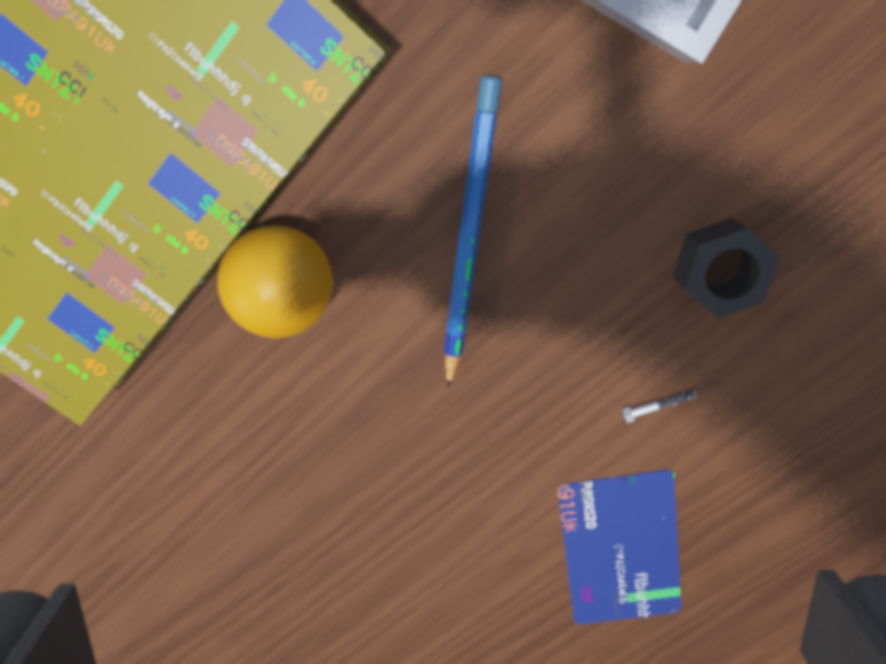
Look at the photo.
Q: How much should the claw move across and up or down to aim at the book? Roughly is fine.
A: Left 10 cm, then up 4 cm
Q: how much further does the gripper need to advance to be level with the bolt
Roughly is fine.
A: 20 cm
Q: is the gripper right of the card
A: No
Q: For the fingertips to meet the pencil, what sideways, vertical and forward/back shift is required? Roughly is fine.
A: Right 1 cm, then up 1 cm, then forward 20 cm
